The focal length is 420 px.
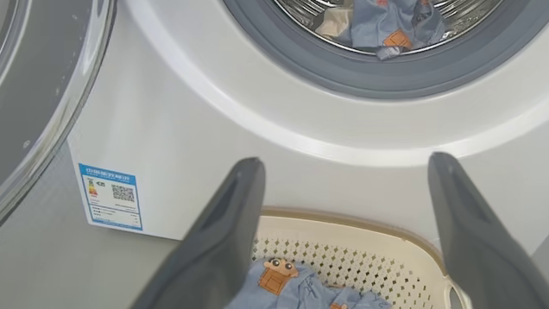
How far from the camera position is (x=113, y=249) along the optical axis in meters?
0.62

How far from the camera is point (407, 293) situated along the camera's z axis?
1.755ft

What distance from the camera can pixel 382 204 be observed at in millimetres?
499

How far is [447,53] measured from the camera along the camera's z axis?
390 millimetres

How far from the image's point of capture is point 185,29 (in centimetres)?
41.0

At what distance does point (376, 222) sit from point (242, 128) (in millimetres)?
203

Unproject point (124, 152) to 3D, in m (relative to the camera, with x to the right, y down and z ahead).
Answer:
(-0.165, -0.005, 0.512)

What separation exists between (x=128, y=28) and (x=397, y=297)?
44.5 centimetres

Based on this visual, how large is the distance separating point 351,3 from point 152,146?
0.909 ft

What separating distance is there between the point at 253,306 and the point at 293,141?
0.662 ft

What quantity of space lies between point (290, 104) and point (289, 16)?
0.10 meters

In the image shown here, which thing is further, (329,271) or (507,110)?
(329,271)

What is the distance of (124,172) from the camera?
534 mm

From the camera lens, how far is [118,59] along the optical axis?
42.6 centimetres

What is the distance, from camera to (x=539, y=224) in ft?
1.57

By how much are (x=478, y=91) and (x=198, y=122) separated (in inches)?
11.48

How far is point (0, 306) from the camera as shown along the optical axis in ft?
1.85

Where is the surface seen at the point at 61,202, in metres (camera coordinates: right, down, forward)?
(-0.295, 0.064, 0.665)

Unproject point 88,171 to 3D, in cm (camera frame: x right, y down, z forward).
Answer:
(-21.5, 1.7, 54.6)
